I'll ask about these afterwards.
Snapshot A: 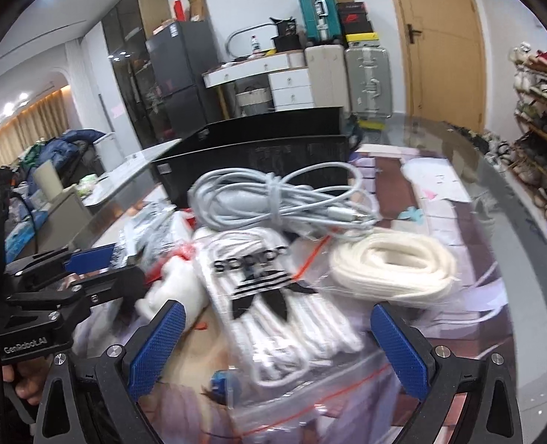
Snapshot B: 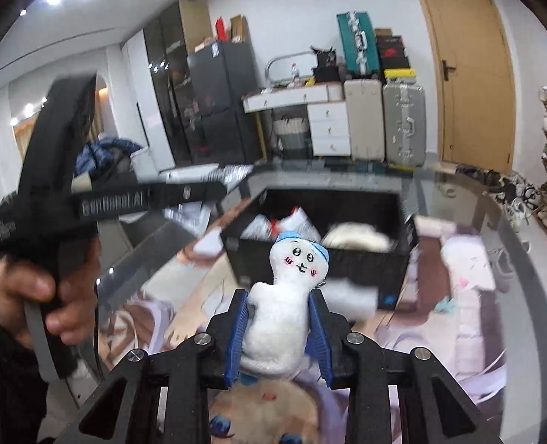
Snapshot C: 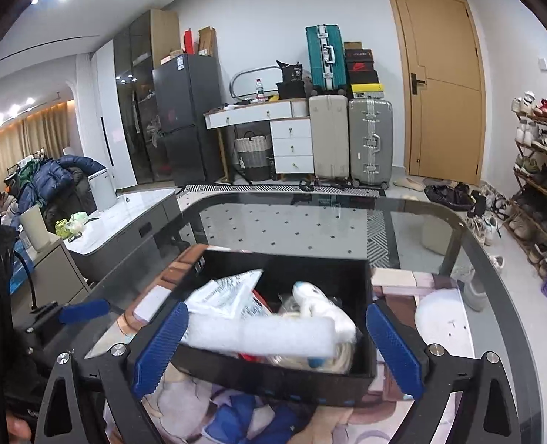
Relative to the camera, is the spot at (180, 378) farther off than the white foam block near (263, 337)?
Yep

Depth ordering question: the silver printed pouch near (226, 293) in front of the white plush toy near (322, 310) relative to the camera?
Nope

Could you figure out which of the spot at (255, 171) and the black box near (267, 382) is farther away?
I think the spot at (255, 171).

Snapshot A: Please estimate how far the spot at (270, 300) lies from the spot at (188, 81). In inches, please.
It's about 94.8 inches.

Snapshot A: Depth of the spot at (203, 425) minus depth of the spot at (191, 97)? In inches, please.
-73.8 inches.

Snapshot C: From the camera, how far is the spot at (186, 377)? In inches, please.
It's roughly 6.9 inches from the lens.

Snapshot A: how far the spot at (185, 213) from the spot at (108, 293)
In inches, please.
Around 3.7 inches, point to point.

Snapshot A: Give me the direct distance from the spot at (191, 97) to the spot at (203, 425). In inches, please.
Just about 96.8 inches.

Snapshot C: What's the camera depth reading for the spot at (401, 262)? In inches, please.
About 13.3 inches from the camera.

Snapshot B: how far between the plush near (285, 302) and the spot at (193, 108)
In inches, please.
Around 111.6 inches, point to point.

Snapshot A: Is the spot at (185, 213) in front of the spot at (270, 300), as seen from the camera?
Nope

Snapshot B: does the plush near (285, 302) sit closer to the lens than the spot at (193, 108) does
Yep

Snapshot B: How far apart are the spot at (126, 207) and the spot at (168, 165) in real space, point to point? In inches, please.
I'd say 134.3 inches.

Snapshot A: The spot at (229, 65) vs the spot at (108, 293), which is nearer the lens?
The spot at (108, 293) is nearer.

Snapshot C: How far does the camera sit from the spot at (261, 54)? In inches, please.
The camera is 72.1 inches from the spot at (261, 54).

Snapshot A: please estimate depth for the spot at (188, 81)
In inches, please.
The camera is 72.3 inches from the spot at (188, 81).

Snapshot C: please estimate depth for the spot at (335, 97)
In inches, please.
Maybe 59.8 inches.

